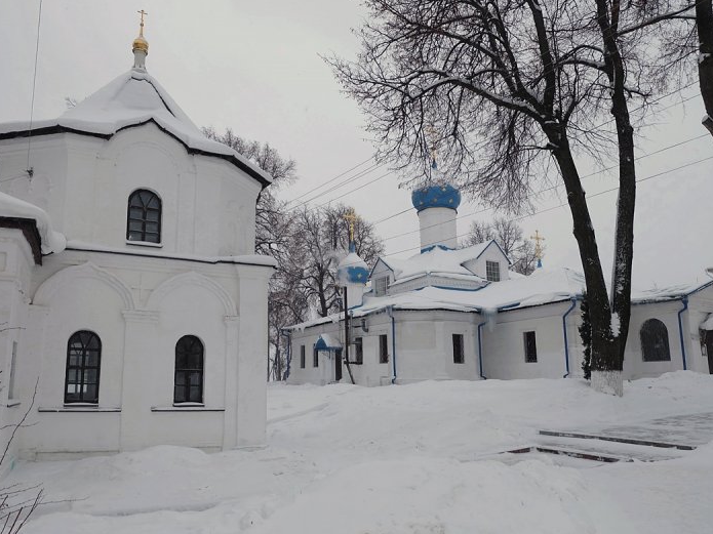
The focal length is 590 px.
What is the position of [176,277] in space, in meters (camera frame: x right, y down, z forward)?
(-3.29, 0.19, 10.80)

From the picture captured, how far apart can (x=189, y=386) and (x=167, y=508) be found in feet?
13.3

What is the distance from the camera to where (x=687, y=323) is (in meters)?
19.5

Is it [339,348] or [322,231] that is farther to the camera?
[322,231]

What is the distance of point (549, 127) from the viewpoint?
538 inches

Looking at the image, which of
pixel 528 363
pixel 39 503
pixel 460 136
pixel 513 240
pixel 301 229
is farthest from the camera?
pixel 513 240

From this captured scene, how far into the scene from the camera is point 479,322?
2419 centimetres

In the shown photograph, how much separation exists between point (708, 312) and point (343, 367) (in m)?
14.7

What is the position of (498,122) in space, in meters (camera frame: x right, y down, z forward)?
(3.58, -3.65, 14.92)

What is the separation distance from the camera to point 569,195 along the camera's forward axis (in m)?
13.8

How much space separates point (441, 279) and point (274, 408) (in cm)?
1193

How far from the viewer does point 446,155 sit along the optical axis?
48.6 feet

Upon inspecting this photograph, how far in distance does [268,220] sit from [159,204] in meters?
15.0

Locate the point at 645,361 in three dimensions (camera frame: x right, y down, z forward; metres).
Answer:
(10.03, 3.27, 20.50)

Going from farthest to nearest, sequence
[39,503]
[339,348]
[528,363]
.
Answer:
[339,348] > [528,363] > [39,503]

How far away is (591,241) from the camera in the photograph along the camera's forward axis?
537 inches

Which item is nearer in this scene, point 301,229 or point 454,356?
point 454,356

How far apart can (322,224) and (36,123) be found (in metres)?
24.1

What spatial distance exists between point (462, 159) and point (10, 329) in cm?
1059

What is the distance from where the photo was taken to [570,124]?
1434 centimetres

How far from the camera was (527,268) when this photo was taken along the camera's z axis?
4072cm

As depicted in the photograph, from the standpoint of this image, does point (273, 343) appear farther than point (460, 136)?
Yes

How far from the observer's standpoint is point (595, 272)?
1337cm
